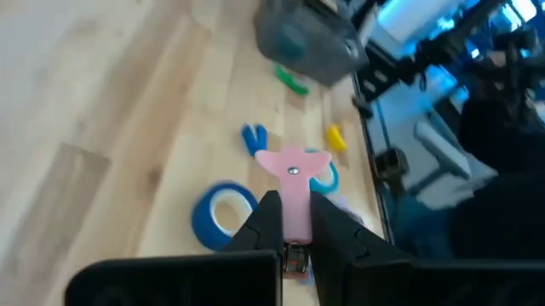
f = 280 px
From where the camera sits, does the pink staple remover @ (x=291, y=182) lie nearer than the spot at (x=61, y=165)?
yep
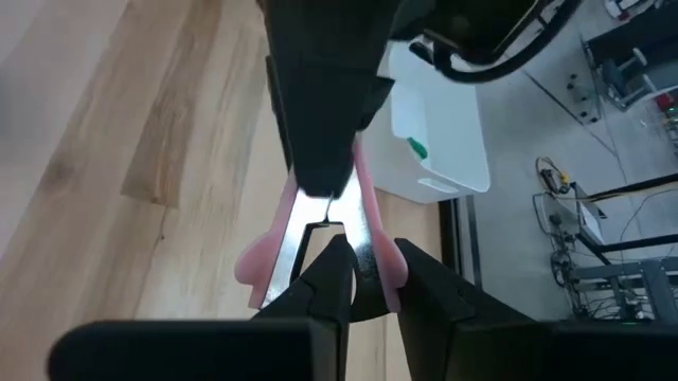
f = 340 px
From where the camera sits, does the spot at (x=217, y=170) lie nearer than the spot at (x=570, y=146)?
yep
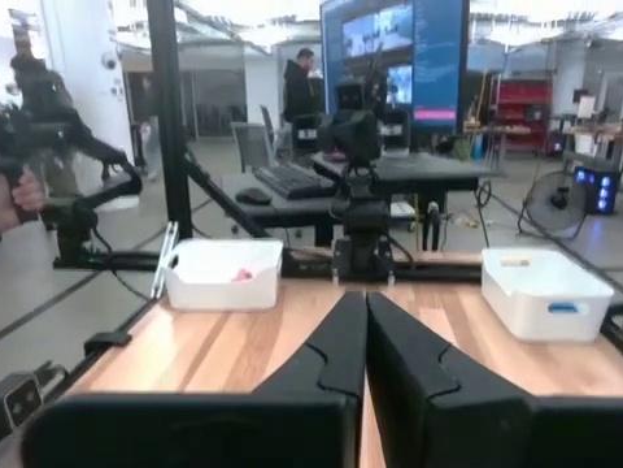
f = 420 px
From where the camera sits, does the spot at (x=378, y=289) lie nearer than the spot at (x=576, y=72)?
yep
